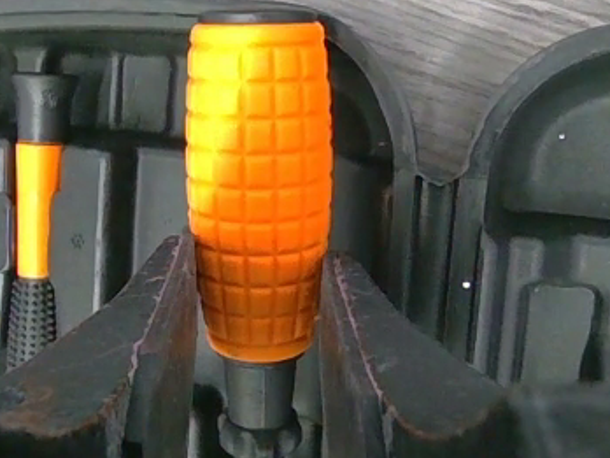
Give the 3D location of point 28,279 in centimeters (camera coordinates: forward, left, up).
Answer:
(17.6, 6.5, -1.2)

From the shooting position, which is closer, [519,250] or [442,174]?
[519,250]

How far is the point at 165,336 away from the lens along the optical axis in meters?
0.100

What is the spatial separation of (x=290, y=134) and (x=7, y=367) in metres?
0.101

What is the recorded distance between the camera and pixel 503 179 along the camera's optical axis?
0.146 m

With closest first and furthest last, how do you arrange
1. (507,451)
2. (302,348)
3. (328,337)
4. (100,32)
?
1. (507,451)
2. (328,337)
3. (302,348)
4. (100,32)

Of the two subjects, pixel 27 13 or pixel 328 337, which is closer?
pixel 328 337

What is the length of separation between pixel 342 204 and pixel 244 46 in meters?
0.046

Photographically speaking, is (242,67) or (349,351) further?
(242,67)

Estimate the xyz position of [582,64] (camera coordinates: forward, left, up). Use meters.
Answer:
(0.135, -0.049, 0.029)

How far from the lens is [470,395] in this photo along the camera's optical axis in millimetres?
80

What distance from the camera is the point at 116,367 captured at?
0.285 feet

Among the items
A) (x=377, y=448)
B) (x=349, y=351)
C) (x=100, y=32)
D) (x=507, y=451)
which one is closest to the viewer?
(x=507, y=451)

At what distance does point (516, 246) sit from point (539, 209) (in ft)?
0.047

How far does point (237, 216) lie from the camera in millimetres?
131

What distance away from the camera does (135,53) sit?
0.565 feet

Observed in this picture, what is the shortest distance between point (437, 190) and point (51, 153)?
8.8 centimetres

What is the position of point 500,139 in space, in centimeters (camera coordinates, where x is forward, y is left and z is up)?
(13.8, -3.5, 1.6)

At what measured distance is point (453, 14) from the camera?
0.546ft

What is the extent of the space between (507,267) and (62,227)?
9.9cm

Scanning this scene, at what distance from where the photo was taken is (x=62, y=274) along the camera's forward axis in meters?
0.176

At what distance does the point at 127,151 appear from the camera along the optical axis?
0.559 ft

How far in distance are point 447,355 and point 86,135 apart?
0.111m
